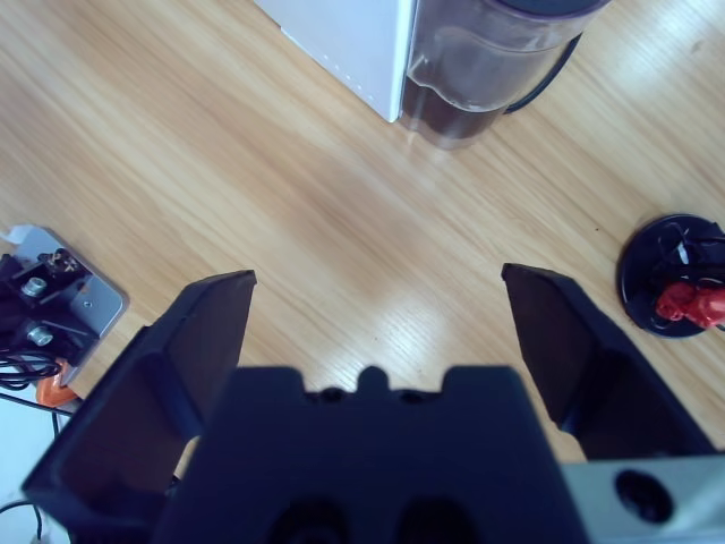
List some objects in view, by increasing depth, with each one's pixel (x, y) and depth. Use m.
- coffee machine: [446, 70], 0.186 m
- red figurine: [705, 307], 0.236 m
- round black base: [657, 245], 0.290 m

